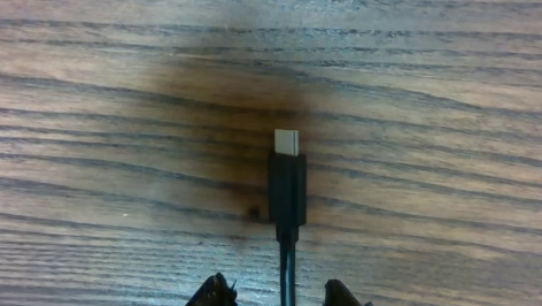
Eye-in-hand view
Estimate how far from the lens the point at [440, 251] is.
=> about 11.8 centimeters
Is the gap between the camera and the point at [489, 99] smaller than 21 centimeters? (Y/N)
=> Y
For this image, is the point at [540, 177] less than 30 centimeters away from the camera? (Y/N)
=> Y
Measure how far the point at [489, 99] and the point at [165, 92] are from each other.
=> about 9.6 centimeters
